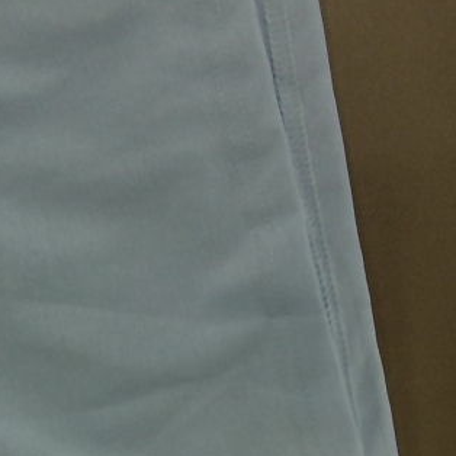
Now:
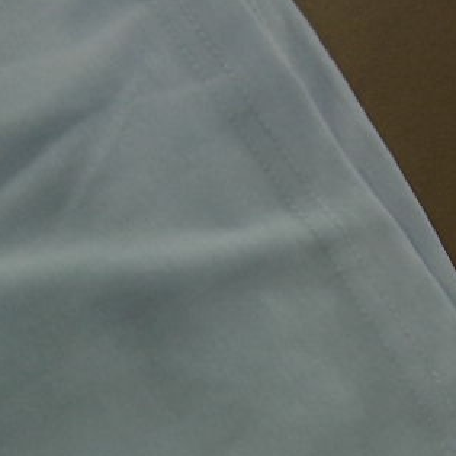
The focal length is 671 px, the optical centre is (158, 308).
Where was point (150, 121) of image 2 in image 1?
[239, 400]
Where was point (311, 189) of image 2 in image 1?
out of view
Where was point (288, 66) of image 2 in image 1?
[354, 397]
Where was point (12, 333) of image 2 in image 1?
out of view
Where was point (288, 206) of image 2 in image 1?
out of view
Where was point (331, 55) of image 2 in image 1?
[389, 401]
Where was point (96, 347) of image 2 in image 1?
out of view
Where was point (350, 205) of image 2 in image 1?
out of view
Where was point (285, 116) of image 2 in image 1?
[337, 433]
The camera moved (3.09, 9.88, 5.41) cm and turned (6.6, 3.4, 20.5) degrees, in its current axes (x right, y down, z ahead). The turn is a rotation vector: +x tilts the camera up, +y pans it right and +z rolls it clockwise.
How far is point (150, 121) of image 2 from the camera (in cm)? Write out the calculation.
Match in image 1: (239, 400)
Lens distortion: small
Corrected for the turn = (239, 400) rotated by (-6.6, -3.4, -20.5) degrees = (242, 450)
Parallax in y = 450 − 121 = 329 px
Pixels from centre = 450 − 308 = 142 px
Depth = (focal length × move down − pixels from centre × move ahead) / parallax = (671 × 9.88 − 142 × 5.41) / 329 = (6629.48 − 768.22) / 329 = 5861.26 / 329 = 17.8 cm
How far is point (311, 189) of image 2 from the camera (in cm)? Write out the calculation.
Match in image 1: out of view, so can't triangulate
Depth ≈ 17.7 cm
